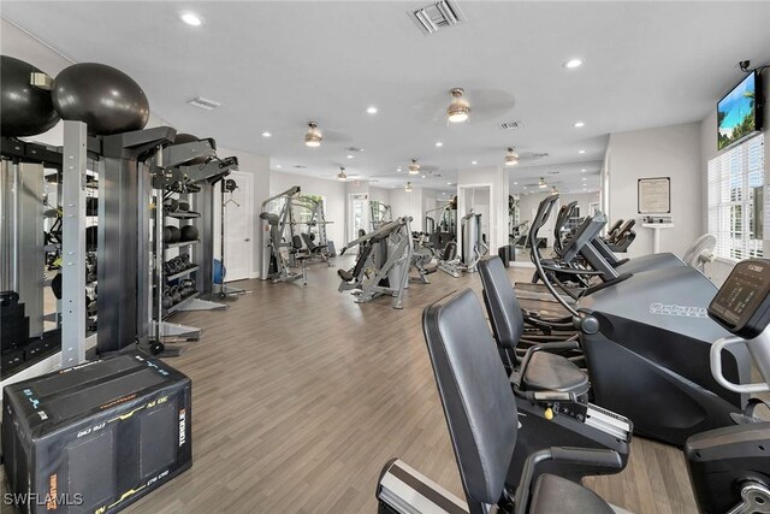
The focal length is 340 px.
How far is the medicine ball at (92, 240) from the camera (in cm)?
321.9
